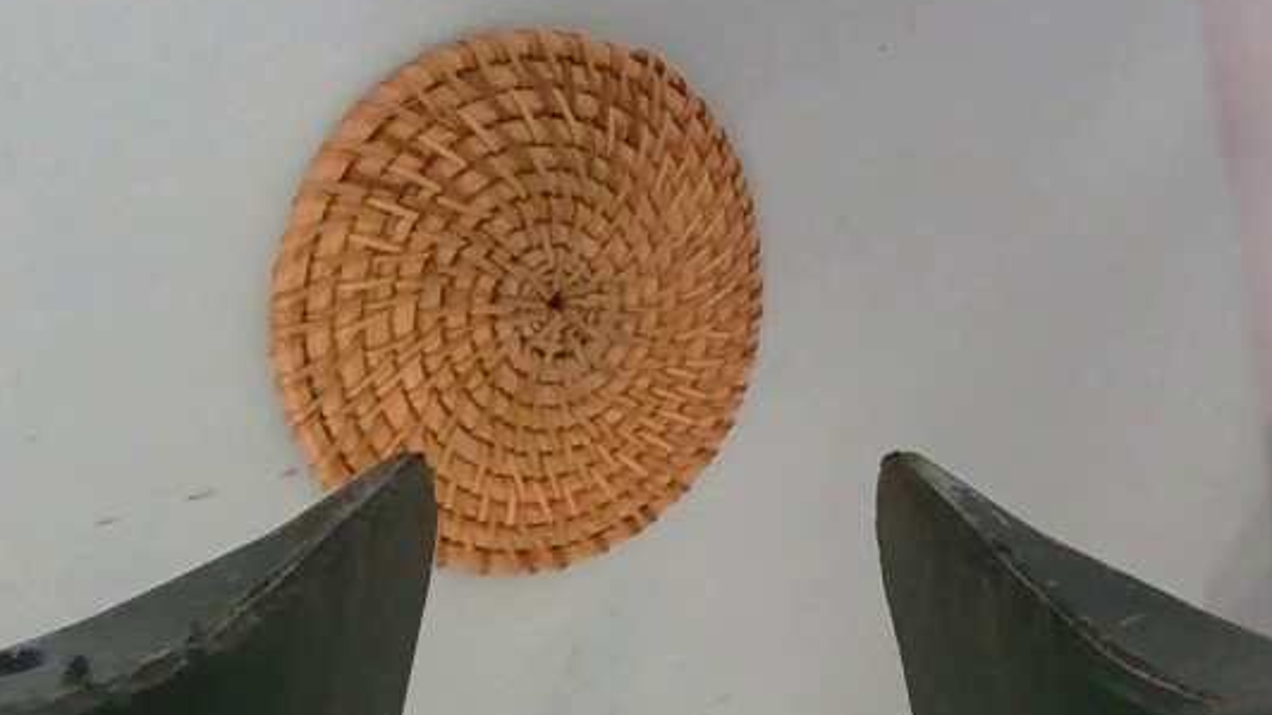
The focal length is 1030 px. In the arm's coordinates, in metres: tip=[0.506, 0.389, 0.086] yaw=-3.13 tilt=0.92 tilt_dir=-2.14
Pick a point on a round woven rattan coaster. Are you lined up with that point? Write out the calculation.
Round woven rattan coaster: at (517, 307)
Going straight down, the gripper lands at: (471, 403)
Gap right in the image ≈ 0.009 m
Gap up in the image ≈ 0.018 m
Image right, in the arm's axes = (cos(yaw), sin(yaw)) = (cos(-3.13), sin(-3.13)) = (-1.000, -0.012)
Image up, in the arm's axes = (-sin(yaw), cos(yaw)) = (0.012, -1.000)
Move = gap right × image right + gap up × image up = 0.009 × (-1.000, -0.012) + 0.018 × (0.012, -1.000) = (-0.009, -0.018) m
Goal = tip + move = (0.506, 0.389) + (-0.009, -0.018) = (0.497, 0.371) m
Length of the move = √((-0.009)² + (-0.018)²) = 0.02012 m
Lined up (within 0.02 m)? 0.02012 ≥ 0.02, so no
